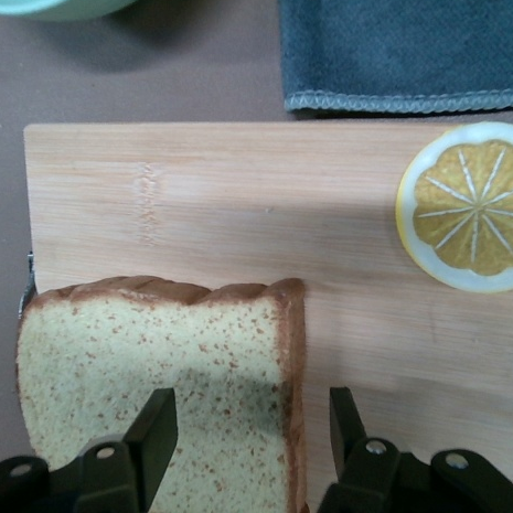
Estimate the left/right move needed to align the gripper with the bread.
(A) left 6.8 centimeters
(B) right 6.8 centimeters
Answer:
(A)
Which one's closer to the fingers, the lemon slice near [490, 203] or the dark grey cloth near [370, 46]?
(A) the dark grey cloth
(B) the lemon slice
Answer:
(B)
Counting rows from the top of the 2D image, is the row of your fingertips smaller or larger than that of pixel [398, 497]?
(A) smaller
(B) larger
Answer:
(A)
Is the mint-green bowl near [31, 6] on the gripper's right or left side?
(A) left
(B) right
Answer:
(A)
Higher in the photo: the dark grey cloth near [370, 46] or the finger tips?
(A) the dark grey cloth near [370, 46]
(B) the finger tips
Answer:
(A)
